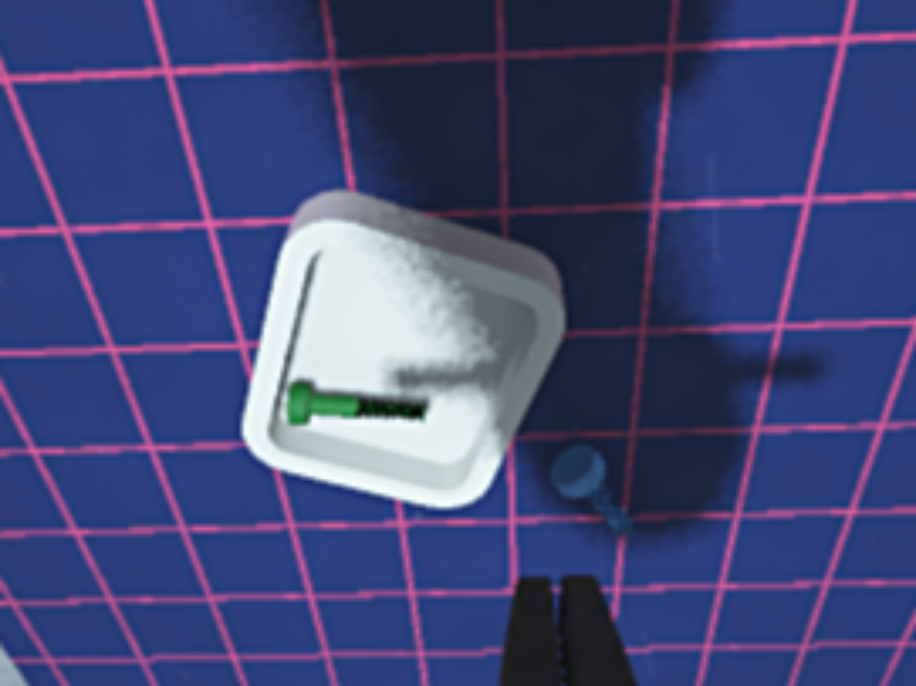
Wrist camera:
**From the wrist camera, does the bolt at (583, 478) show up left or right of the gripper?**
right

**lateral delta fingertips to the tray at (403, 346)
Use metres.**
0.032m to the left

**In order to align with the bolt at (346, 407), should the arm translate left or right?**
left

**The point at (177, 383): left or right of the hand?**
left

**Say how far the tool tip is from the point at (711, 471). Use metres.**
about 0.227m

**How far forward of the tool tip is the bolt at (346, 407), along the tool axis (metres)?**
about 0.156m

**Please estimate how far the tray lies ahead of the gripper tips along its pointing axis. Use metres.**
about 0.166m

